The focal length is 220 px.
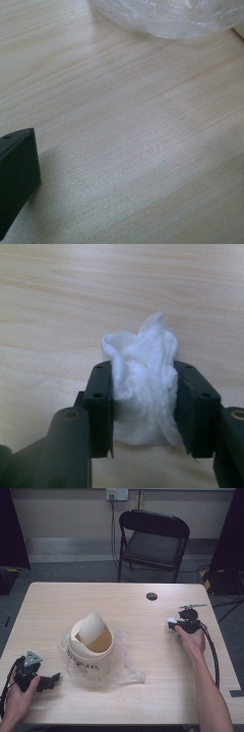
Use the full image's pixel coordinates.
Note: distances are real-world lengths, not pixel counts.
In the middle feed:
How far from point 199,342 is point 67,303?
9.3 cm

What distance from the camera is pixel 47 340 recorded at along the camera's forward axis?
145 mm

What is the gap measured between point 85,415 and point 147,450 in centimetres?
4.8

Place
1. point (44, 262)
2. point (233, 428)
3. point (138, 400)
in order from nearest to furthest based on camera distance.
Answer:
point (233, 428) → point (138, 400) → point (44, 262)

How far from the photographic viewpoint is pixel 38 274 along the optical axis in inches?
6.80

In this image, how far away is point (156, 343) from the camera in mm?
98

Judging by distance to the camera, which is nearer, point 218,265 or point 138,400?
point 138,400

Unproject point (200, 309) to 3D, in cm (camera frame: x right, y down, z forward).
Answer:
(5.0, -3.6, 13.9)

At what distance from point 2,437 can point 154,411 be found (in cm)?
8.8

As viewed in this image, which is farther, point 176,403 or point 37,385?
point 37,385

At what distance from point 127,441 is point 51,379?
0.206ft

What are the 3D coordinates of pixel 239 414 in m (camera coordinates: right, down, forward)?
(0.037, 0.015, 0.069)

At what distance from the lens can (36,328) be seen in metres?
0.150

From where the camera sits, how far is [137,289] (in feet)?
0.502

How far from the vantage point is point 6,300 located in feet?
0.541

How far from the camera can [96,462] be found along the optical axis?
11.0 cm

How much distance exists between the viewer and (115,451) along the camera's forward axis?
10.6 centimetres
